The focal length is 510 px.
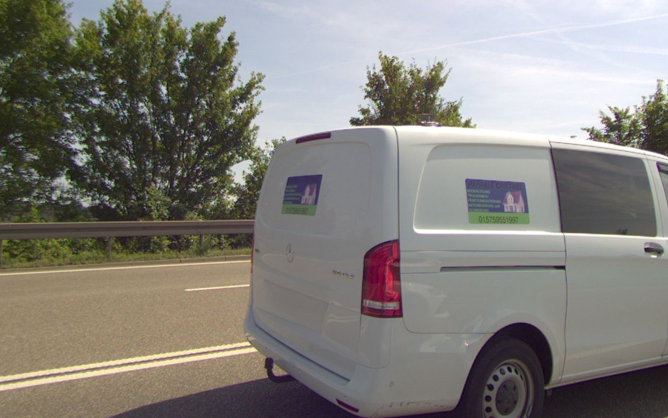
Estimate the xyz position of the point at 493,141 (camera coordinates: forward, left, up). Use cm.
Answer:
(315, -97, 40)

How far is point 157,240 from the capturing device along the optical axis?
204cm

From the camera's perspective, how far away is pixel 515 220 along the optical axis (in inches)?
129

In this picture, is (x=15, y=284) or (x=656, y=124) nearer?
(x=15, y=284)

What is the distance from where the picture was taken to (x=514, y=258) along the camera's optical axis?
3.05 meters

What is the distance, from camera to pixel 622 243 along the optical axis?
3673mm

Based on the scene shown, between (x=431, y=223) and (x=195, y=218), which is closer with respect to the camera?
(x=195, y=218)

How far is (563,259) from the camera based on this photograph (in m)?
3.29

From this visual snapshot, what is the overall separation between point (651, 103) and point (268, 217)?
102 feet

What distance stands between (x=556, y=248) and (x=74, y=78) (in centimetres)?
1409

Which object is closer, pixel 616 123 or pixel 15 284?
pixel 15 284

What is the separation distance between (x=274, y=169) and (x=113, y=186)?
687 millimetres

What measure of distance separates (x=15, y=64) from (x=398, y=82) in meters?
12.3

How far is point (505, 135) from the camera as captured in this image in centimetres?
326

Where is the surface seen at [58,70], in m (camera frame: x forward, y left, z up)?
(13.16, 7.20, 3.47)

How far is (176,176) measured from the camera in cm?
212

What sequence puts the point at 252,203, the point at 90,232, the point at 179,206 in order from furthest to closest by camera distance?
the point at 252,203, the point at 179,206, the point at 90,232

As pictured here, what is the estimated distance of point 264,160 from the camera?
7.69 feet

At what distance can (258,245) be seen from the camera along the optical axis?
223 centimetres

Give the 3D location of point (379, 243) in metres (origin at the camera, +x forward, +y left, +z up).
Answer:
(2.54, -0.22, -0.16)

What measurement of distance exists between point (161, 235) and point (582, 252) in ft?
8.78

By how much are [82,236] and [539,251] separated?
2518 mm

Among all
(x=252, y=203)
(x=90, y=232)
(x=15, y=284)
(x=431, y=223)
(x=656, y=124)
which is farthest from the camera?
(x=656, y=124)
